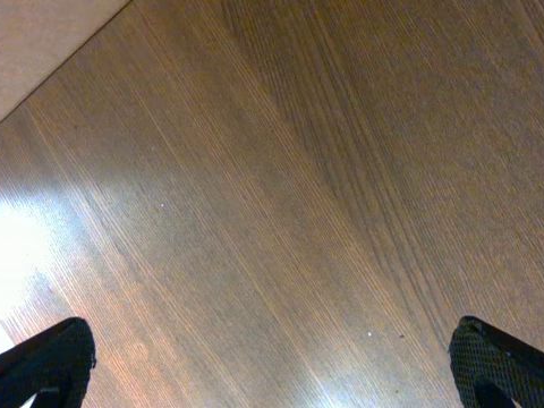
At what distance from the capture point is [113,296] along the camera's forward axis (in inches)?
14.10

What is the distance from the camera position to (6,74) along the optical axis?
0.297m

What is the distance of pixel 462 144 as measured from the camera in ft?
0.873

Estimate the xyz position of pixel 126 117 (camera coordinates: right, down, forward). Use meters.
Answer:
(-0.128, -0.076, 0.325)

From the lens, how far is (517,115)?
255 millimetres

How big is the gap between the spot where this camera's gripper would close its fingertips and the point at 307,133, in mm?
217

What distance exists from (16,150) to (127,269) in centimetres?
16.0

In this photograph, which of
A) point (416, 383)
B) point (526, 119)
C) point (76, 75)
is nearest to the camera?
point (526, 119)

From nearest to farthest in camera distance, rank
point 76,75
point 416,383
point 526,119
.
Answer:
1. point 526,119
2. point 416,383
3. point 76,75

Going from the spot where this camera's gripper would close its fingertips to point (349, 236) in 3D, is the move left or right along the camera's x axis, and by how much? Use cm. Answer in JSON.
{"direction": "right", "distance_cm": 6.2}

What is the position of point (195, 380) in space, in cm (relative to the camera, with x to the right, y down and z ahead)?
(-7.3, 16.9, 35.2)

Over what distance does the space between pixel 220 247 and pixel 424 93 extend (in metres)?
0.205

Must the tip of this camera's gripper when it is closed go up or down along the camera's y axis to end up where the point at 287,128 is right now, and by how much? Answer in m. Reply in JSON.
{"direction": "up", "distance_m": 0.094}

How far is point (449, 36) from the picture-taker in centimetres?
25.7

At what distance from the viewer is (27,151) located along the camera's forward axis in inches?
13.97

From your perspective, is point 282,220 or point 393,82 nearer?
point 393,82

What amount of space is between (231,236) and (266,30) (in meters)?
0.169

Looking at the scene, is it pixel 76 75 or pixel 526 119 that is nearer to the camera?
pixel 526 119

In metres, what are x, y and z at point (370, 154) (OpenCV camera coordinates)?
(0.075, -0.038, 0.282)

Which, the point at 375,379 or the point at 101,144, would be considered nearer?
the point at 375,379

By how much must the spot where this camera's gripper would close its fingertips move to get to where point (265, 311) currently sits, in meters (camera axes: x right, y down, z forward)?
(-0.006, 0.060, 0.228)

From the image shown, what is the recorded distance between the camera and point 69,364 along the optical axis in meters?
0.085

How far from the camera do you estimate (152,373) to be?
0.362 metres

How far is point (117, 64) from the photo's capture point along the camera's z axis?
0.319m

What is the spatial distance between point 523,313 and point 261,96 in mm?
262

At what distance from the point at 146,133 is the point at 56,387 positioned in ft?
0.885

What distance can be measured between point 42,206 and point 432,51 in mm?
372
